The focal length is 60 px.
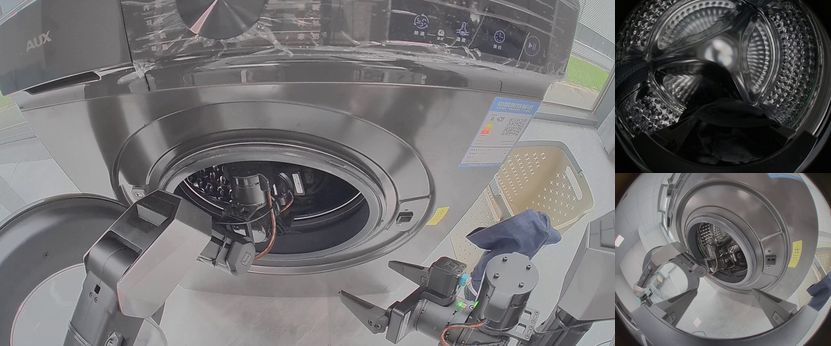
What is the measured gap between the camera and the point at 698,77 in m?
0.162

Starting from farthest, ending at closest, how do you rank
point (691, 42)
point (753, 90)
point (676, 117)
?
1. point (753, 90)
2. point (676, 117)
3. point (691, 42)

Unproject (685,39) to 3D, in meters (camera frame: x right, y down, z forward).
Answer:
(-0.093, -0.115, 0.104)

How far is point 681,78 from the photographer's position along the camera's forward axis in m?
0.157

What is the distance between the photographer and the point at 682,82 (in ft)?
0.538

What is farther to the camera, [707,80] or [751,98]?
[751,98]

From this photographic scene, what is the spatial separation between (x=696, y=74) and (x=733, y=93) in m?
0.128

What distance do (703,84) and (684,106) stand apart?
125 mm

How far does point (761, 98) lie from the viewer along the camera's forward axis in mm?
241

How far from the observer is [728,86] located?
17.9cm

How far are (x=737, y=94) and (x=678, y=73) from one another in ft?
0.650

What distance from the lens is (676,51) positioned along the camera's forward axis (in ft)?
0.374

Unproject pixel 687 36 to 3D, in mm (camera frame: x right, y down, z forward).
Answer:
(-87, -121, 102)

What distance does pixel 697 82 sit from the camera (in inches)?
6.65

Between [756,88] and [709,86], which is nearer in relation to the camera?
[709,86]

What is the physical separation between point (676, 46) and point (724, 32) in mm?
129

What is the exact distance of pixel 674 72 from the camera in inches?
5.56

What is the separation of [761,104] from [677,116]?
1.173 feet

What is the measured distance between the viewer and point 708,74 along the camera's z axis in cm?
15.7

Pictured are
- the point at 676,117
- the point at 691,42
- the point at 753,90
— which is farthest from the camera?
the point at 753,90

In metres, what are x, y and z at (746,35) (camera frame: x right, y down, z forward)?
(0.062, -0.133, 0.116)

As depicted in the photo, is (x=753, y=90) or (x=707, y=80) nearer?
(x=707, y=80)

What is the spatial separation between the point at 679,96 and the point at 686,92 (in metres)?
0.038
